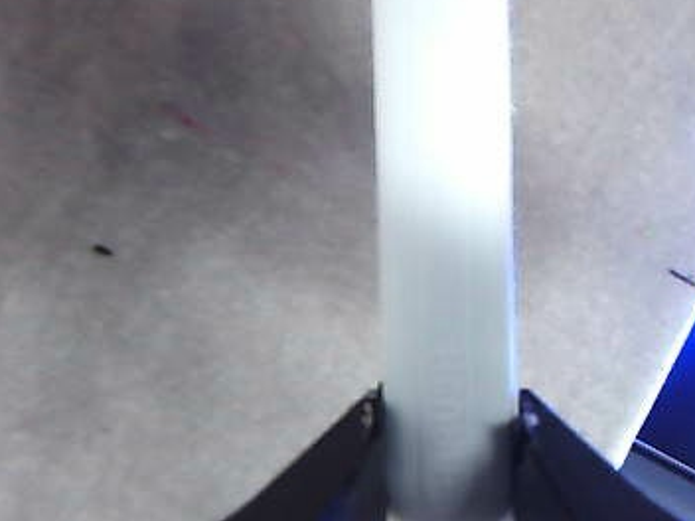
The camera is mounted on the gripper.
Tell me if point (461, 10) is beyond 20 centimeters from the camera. no
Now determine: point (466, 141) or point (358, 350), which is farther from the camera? point (358, 350)
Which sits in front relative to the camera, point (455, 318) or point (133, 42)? point (455, 318)
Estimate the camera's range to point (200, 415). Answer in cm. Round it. approximately 26 centimeters
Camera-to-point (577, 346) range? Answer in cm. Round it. approximately 23 centimeters
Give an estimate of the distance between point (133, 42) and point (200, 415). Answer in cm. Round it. approximately 10 centimeters
